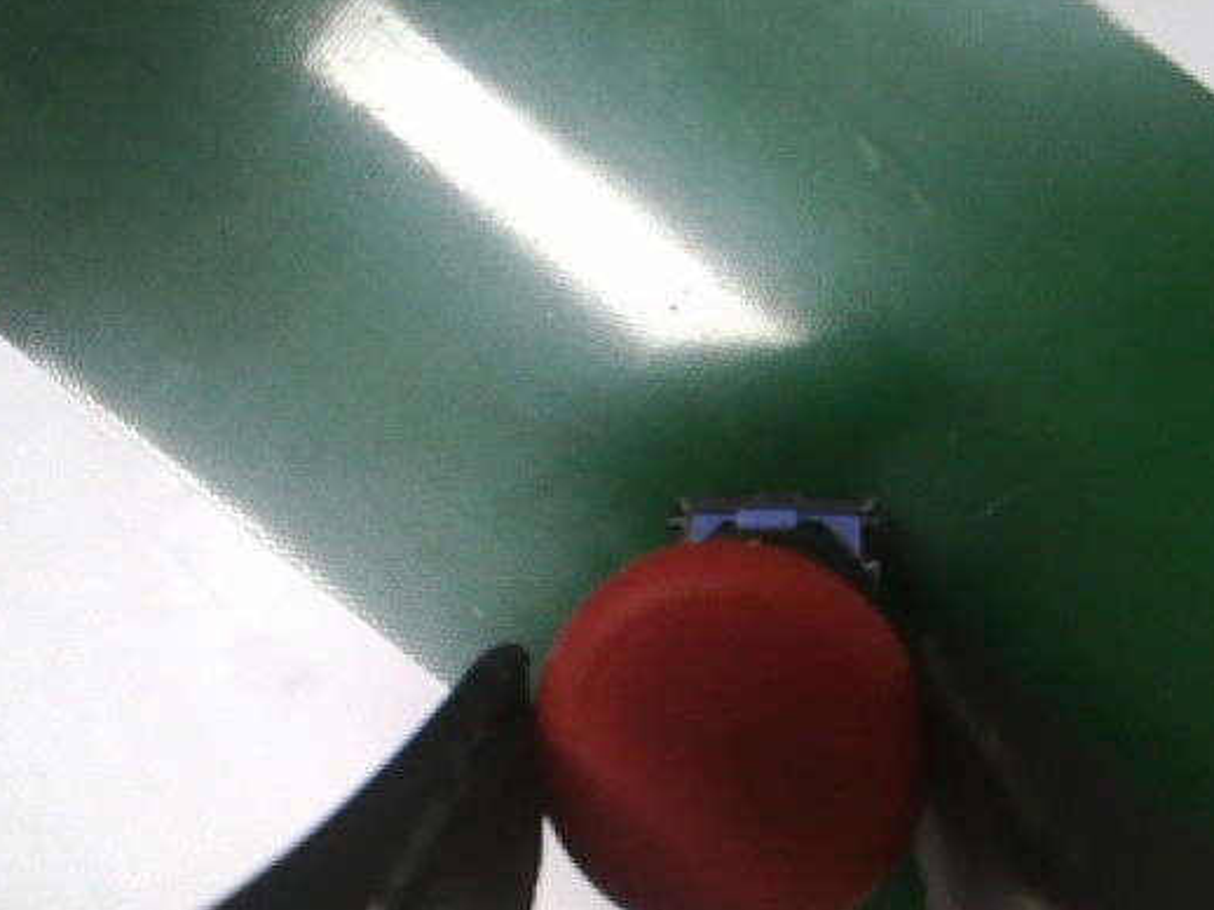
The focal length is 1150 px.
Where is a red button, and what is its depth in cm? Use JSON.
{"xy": [730, 704], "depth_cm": 9.8}
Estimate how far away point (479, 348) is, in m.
0.187
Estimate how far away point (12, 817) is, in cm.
26.8
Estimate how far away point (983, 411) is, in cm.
18.1
